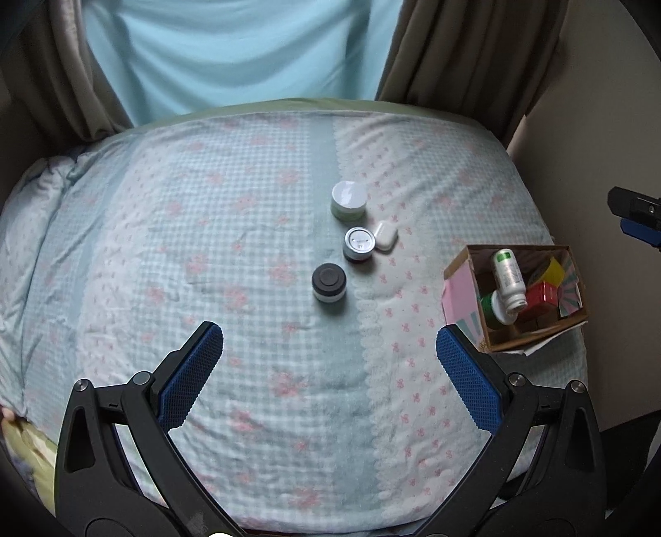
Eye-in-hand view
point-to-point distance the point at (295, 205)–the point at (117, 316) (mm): 433
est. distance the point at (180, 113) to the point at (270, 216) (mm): 832
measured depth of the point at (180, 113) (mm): 835
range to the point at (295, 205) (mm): 496
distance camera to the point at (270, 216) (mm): 481
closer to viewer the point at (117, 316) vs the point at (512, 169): point at (117, 316)
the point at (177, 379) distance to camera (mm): 68
